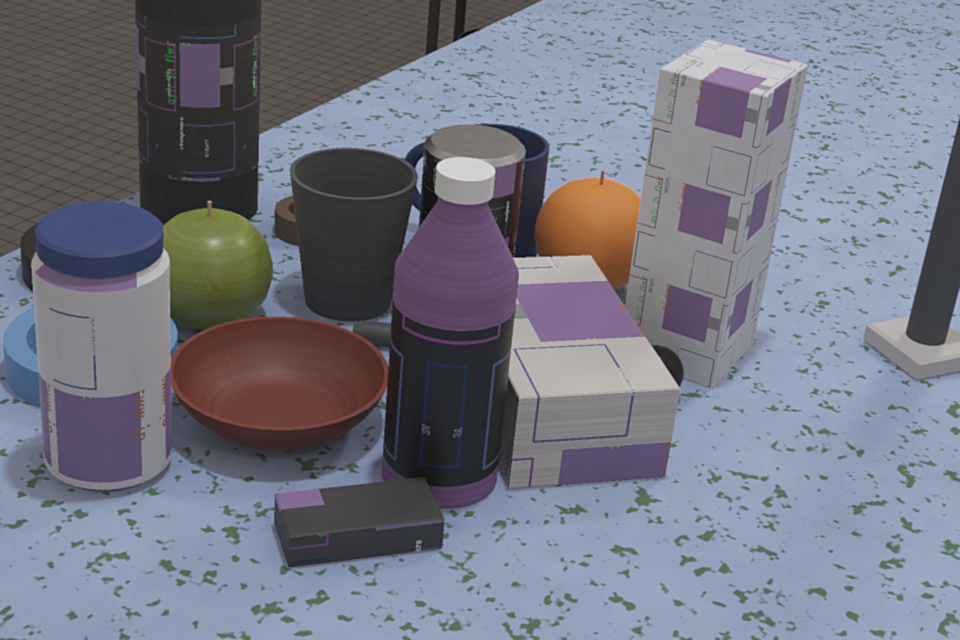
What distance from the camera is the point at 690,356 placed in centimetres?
98.0

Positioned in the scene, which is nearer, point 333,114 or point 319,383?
point 319,383

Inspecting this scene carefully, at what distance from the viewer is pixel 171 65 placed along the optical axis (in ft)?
3.472

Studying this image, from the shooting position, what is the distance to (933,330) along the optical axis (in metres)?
1.021

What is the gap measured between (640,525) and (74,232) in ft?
1.121

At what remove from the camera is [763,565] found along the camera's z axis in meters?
0.823

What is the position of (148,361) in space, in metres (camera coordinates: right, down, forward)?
(-0.173, 0.022, 0.800)

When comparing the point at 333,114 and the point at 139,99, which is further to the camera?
the point at 333,114

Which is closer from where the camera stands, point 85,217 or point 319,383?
point 85,217

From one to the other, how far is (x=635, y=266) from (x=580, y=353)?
0.372 ft

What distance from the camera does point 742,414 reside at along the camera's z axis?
958 mm

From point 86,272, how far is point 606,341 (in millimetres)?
305

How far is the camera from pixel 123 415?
80.4 cm

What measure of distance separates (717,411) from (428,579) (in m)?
0.256

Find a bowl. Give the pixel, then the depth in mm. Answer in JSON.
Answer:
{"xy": [278, 380], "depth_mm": 937}

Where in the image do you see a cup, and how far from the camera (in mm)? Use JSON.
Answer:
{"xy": [350, 228], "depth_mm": 975}

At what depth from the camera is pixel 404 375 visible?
81.3 cm

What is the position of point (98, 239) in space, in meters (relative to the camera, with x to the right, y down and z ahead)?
(-0.193, -0.041, 0.772)

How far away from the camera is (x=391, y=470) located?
0.848 metres
